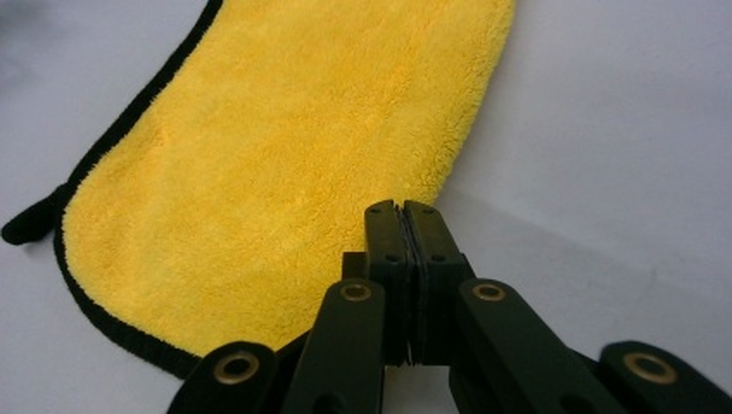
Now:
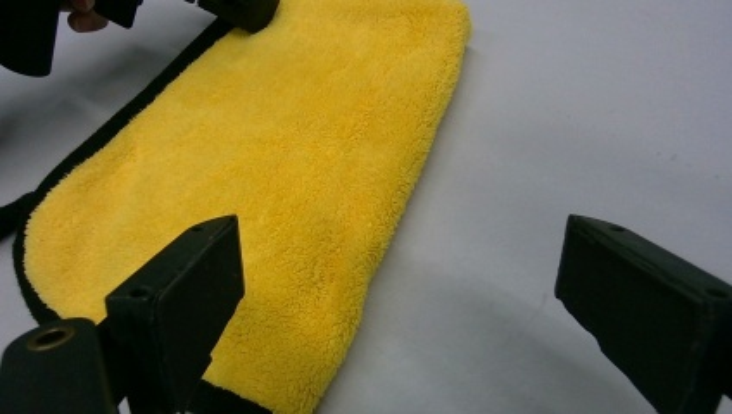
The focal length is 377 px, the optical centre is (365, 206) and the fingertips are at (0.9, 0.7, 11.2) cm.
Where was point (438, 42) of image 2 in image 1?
out of view
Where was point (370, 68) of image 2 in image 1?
[408, 23]
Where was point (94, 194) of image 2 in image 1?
[124, 183]
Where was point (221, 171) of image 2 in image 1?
[253, 151]
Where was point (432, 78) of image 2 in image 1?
[480, 23]
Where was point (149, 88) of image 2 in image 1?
[168, 66]
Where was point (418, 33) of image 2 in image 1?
out of view
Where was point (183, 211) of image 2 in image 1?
[218, 197]
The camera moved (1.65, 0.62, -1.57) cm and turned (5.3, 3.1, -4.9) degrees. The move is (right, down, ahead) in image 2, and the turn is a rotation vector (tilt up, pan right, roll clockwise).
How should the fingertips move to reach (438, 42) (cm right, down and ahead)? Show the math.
Match in image 1: out of view, so can't triangulate
Depth by eye ~ 17.7 cm
Right of the camera = (x - centre x) * depth / focal length = (438 - 365) * 17.7 / 377 = 3.4 cm
Down from the camera = (y - centre y) * depth / focal length = (42 - 206) * 17.7 / 377 = -7.7 cm
Offset = (right, down, depth) - fingertips = (3.4, -7.7, 17.7) - (0.9, 0.7, 11.2) = (2.5, -8.4, 6.5) cm
Between the fingers? no
